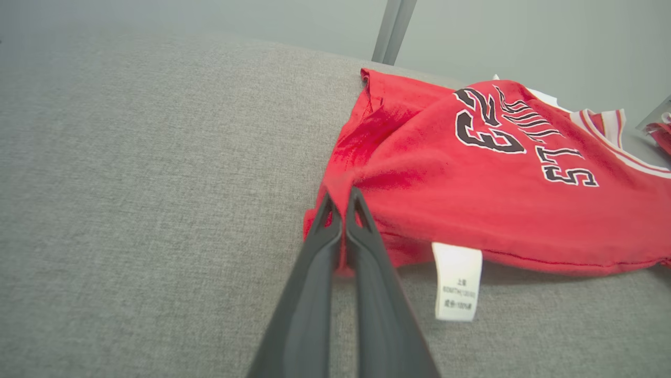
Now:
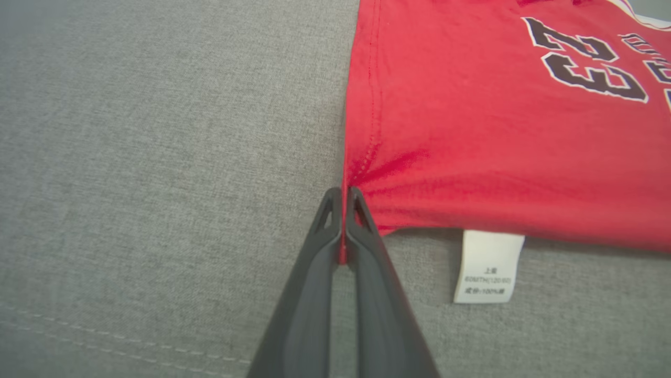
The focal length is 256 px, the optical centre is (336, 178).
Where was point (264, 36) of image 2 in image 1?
[103, 179]
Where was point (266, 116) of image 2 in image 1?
[72, 312]
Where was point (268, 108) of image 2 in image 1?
[77, 298]
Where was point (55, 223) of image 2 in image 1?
out of view
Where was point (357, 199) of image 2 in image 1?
on the gripper
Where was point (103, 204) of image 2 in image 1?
out of view
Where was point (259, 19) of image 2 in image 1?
[105, 153]
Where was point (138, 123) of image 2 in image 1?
out of view
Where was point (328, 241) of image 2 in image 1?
on the gripper
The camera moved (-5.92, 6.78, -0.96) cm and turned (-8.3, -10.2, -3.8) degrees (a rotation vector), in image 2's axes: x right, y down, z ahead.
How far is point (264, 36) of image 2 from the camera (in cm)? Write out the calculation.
Same point in image 1: (103, 179)
Lens distortion: too large to triangulate
Estimated depth: about 17.3 cm
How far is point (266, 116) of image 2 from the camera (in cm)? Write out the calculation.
Same point in image 1: (72, 312)
Lens distortion: too large to triangulate
Estimated depth: about 13.7 cm
